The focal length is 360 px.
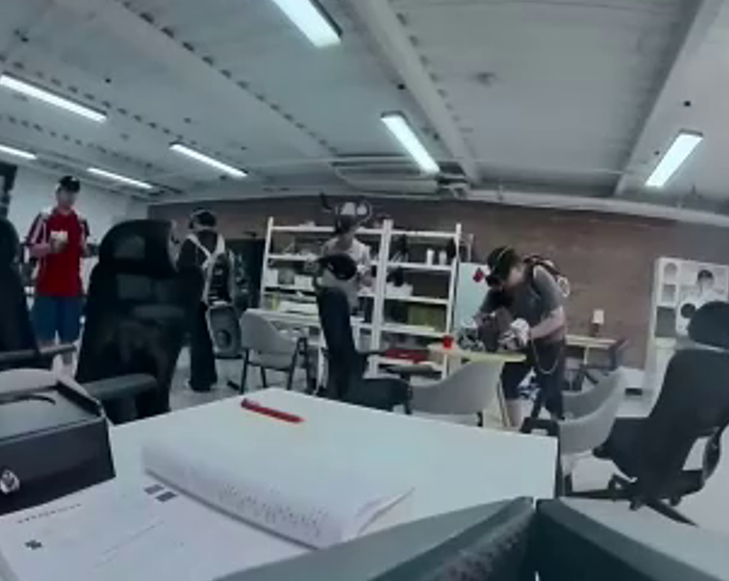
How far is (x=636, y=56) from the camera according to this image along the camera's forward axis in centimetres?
183.2

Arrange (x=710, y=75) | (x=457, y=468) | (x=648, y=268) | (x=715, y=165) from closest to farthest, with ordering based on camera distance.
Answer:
(x=457, y=468)
(x=710, y=75)
(x=715, y=165)
(x=648, y=268)

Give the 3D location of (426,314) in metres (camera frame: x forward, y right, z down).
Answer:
(4.295, 0.701, 0.280)

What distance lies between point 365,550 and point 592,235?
458.8 centimetres

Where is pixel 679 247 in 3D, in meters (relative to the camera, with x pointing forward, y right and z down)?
(3.242, 3.659, -0.628)

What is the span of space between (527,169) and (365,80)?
2170 millimetres

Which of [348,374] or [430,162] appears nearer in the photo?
[348,374]

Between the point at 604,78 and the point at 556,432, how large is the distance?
8.958 ft

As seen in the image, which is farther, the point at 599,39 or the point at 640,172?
the point at 640,172

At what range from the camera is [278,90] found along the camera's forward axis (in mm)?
3519

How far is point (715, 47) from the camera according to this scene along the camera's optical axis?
139.0 cm

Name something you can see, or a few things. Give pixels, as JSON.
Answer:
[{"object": "book", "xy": [196, 512]}]

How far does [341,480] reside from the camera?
40.6cm

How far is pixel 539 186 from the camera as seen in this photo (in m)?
4.101

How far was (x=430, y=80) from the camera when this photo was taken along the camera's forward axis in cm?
290.6

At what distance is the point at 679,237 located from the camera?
326.1cm

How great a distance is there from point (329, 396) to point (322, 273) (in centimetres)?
60.5

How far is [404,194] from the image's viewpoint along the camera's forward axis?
4.759 meters
